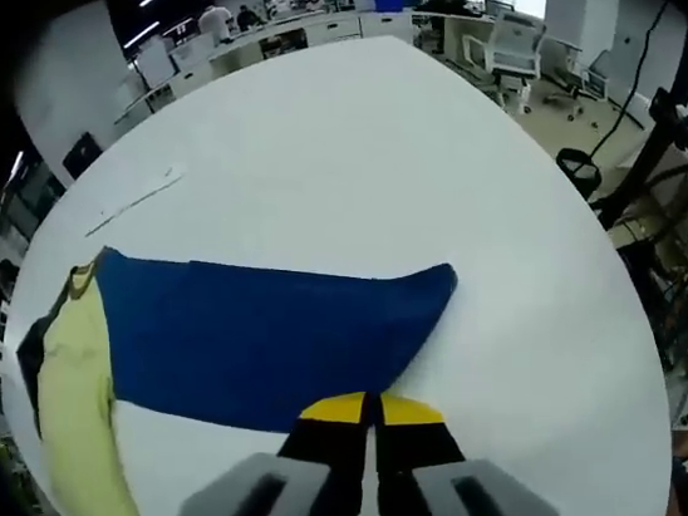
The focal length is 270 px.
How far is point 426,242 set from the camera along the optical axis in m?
0.182

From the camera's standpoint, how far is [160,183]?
32.1 centimetres

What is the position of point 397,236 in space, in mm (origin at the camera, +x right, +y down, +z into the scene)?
(39, -16, 189)

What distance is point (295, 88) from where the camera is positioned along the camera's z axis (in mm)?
407

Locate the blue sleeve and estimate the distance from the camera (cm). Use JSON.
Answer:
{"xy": [265, 339], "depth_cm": 16.1}

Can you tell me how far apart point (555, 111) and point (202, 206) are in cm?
292.6

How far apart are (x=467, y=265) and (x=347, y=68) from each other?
1.581 feet

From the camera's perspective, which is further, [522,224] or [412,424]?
[522,224]

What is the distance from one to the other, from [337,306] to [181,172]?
0.322m

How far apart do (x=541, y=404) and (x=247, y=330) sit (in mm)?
195

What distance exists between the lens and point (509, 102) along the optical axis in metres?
1.700

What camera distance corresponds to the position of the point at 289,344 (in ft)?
0.507

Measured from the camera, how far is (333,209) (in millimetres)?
216

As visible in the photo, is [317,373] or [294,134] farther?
[294,134]

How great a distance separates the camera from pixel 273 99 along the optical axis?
0.393m

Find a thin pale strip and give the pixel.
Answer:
(132, 205)

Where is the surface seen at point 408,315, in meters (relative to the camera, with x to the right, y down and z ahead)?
(0.038, 0.034, 0.149)

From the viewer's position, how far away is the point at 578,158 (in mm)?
838

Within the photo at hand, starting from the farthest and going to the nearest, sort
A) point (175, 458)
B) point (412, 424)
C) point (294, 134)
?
point (294, 134) > point (175, 458) > point (412, 424)
